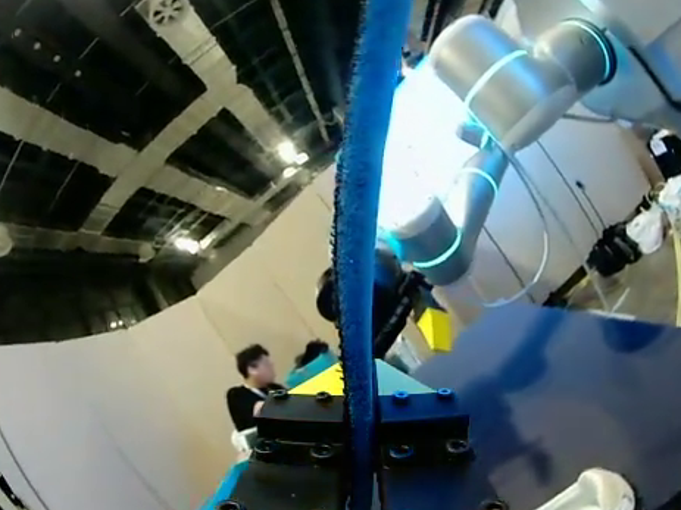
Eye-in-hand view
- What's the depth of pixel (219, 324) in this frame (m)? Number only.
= 2.69
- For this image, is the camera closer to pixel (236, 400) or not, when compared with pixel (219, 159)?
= yes
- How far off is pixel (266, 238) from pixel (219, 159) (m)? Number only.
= 3.38
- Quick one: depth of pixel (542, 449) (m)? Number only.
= 0.32
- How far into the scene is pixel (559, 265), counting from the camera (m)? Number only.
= 1.95
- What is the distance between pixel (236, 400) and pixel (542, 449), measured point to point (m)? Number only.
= 1.79
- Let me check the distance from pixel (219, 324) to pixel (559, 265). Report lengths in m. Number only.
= 2.94
